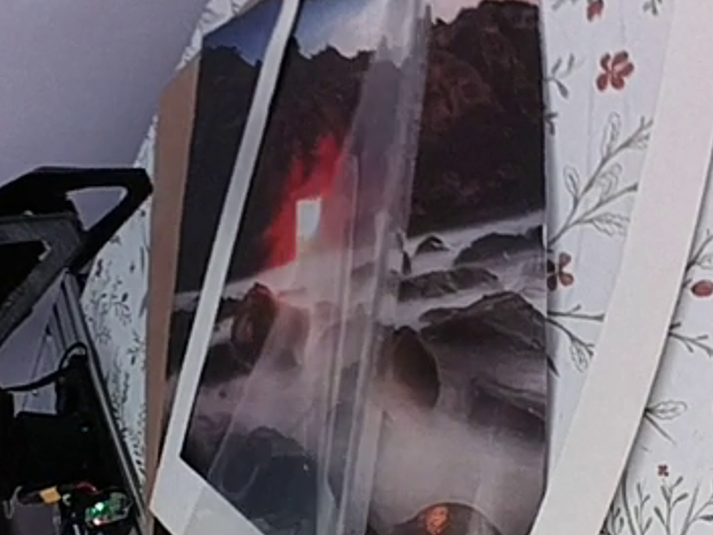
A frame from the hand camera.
### How far off is the surface at (325, 284) from the surface at (357, 349)?
~4.4 centimetres.

### Is the gap between the camera and the surface at (260, 377) smaller than 50 centimetres?
Yep.

### Along the viewing direction, how far away is the surface at (71, 73)?
~57.7 centimetres.

### Would you say the surface at (325, 284) sits under 40 centimetres away from the camera?
Yep.

### Can you tell how far the surface at (98, 331) is from the camera?
~57.9 centimetres.

